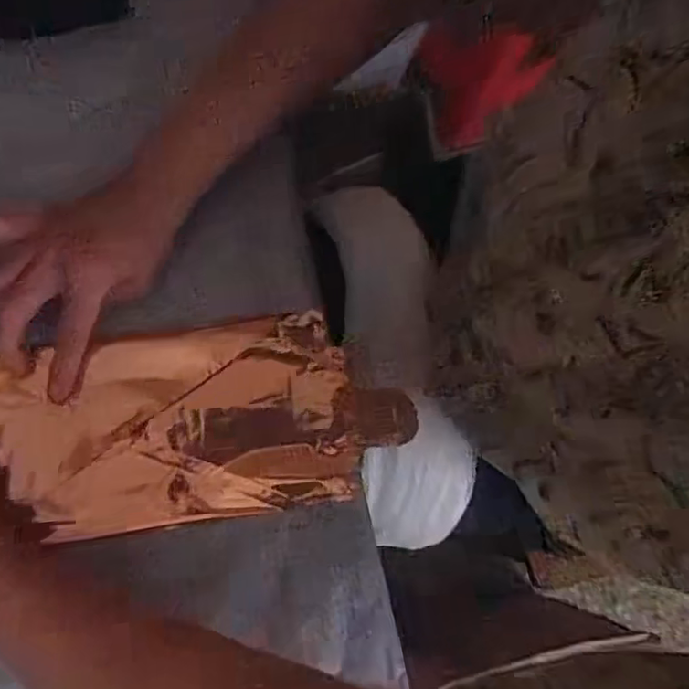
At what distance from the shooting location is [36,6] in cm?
40.6

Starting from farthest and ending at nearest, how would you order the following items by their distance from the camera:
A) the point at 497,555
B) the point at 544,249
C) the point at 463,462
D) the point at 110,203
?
the point at 497,555, the point at 463,462, the point at 110,203, the point at 544,249

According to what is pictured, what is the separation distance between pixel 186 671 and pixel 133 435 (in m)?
0.141

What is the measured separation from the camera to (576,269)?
305mm

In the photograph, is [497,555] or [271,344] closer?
[271,344]

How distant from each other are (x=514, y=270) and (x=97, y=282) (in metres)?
0.249

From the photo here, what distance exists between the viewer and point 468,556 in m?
0.521

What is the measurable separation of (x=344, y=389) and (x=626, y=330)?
176 millimetres

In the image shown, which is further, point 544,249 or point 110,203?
point 110,203

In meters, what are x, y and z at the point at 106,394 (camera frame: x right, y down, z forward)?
(-0.159, 0.034, 0.365)

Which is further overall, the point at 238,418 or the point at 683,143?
the point at 238,418

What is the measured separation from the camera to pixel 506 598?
491 mm

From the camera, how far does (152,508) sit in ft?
1.175

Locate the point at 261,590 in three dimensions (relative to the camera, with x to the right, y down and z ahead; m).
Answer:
(-0.054, 0.150, 0.359)

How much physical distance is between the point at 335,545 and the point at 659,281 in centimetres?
23.2

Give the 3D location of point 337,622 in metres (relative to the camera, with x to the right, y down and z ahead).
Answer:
(-0.008, 0.165, 0.361)

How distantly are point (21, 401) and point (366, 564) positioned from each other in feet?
0.803

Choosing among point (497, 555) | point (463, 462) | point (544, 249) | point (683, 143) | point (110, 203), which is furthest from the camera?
point (497, 555)

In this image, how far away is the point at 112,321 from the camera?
37.6 cm

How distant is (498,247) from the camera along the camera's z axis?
1.139 ft

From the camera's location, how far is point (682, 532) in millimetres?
249

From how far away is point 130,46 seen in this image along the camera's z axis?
0.431 metres

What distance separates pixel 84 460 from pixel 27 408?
5.2 cm
